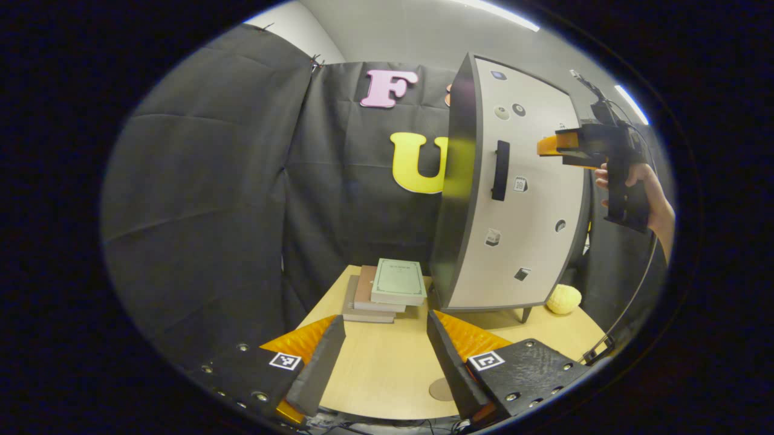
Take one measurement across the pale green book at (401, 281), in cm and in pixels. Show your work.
Real size ≈ 18.1 cm
Edge pixels: (374, 279), (424, 284)
Size in the image = √((424 - 374)² + (284 - 279)²) = 50 px
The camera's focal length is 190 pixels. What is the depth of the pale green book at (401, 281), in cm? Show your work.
Distance from the camera = focal length · real size / size in the image = 190 · 18.1 / 50 = 68.8 cm
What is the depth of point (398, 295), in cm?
58.4
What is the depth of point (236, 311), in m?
0.58
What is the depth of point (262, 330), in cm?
69.5
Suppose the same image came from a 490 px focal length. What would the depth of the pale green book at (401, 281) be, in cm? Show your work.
Distance from the camera = focal length · real size / size in the image = 490 · 18.1 / 50 = 177.4 cm
